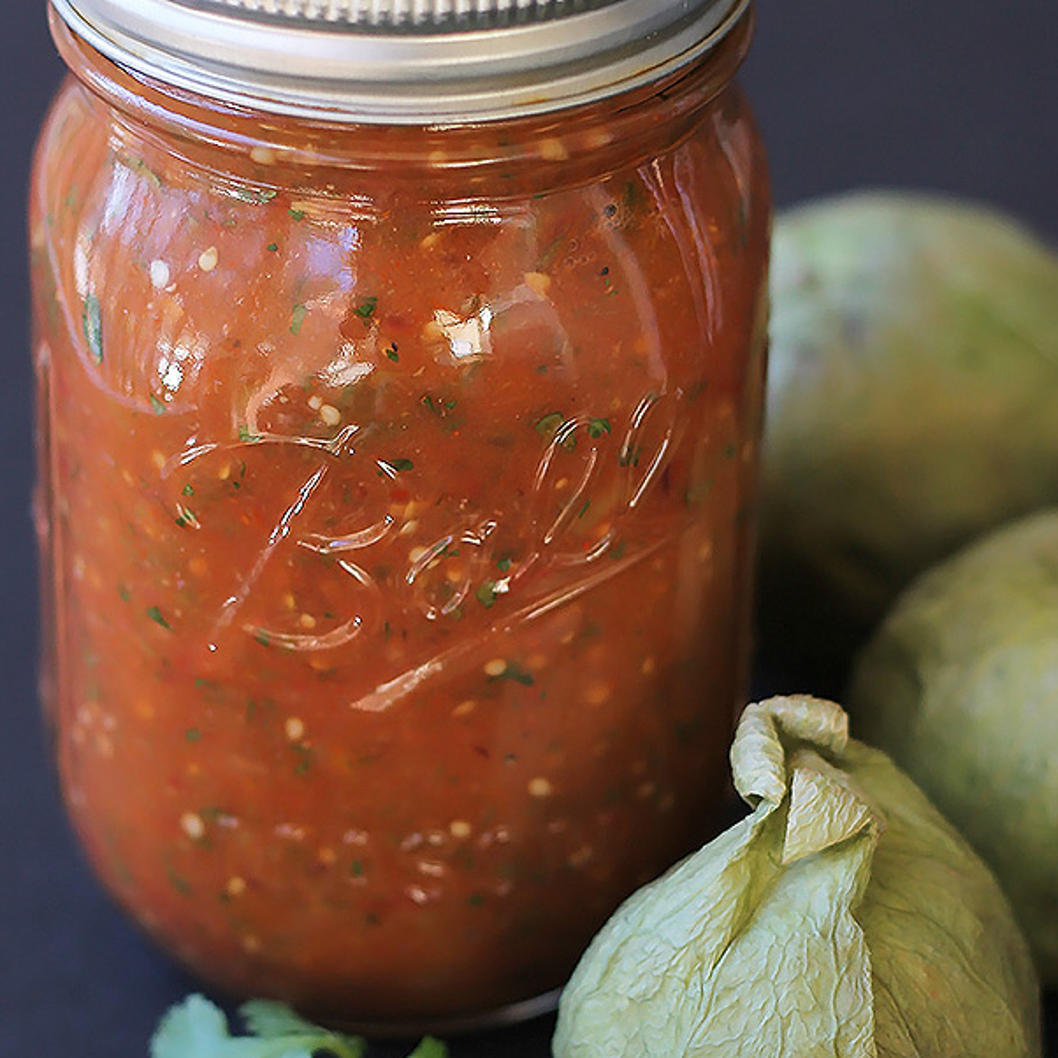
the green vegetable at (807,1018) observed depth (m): 0.351
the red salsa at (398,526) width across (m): 0.075
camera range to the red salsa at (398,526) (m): 0.358
